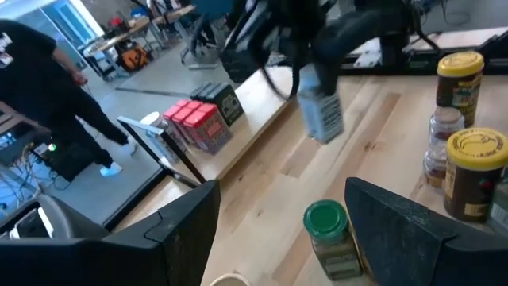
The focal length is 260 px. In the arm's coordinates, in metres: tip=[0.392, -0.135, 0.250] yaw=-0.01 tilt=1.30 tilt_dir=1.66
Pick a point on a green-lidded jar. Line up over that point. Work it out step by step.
Green-lidded jar: pixel (329, 233)
Spot straight below the gripper: below the picture
Offset right in the picture ≈ 0.011 m
Offset up in the picture ≈ 0.070 m
Picture right, in the arm's axes = (cos(yaw), sin(yaw)) = (cos(-0.01), sin(-0.01)) = (1.000, -0.010)
Picture up, in the arm's axes = (-sin(yaw), cos(yaw)) = (0.010, 1.000)
Move = offset right · picture right + offset up · picture up = 0.011 · (1.000, -0.010) + 0.070 · (0.010, 1.000) = (0.012, 0.070) m
New position = tip + move = (0.392, -0.135) + (0.012, 0.070) = (0.404, -0.065) m
Distance to move = √(0.012² + 0.070²) = 0.071 m
Lined up before moving (within 0.02 m)? 0.071 ≥ 0.02, so no
